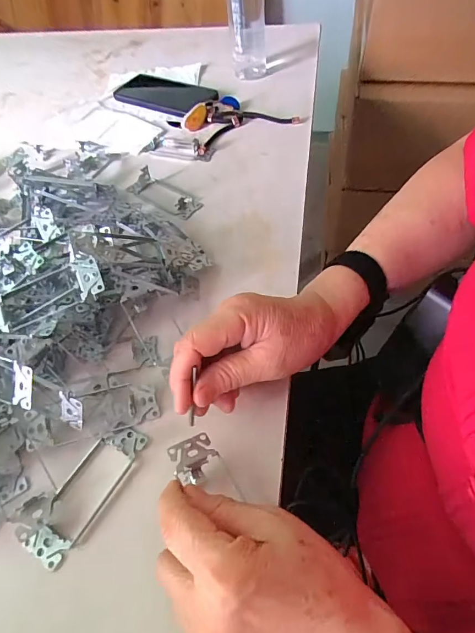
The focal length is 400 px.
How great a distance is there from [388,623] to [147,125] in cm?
62.7

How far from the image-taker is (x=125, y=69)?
701 millimetres

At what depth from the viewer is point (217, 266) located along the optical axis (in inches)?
16.58

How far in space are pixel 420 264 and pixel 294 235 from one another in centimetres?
14.1

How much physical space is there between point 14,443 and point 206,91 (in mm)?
556

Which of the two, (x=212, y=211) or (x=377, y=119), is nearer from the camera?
(x=212, y=211)

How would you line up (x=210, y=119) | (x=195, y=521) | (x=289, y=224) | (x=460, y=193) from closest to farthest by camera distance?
(x=195, y=521) < (x=460, y=193) < (x=289, y=224) < (x=210, y=119)

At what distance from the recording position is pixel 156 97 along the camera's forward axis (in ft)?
2.064

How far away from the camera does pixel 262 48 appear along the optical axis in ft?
2.145

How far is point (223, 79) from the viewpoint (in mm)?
655

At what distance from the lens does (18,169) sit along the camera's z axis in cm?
52.6

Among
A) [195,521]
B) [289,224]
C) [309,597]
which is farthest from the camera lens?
[289,224]

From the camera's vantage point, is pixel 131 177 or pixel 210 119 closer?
pixel 131 177

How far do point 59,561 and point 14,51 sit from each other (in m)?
0.887

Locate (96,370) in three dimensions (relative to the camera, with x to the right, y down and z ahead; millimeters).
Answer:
(-127, 48, 360)

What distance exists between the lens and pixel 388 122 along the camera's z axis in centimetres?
79.9

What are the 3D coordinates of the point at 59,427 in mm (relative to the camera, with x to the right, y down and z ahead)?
(-145, 90, 326)

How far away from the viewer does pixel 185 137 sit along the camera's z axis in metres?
0.562

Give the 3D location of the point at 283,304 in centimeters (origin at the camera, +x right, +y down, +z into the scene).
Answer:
(3.5, -0.9, 30.3)

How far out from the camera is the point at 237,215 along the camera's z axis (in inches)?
18.59

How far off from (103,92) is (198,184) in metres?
0.299

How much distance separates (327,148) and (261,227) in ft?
2.710

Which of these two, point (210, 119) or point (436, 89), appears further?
point (436, 89)
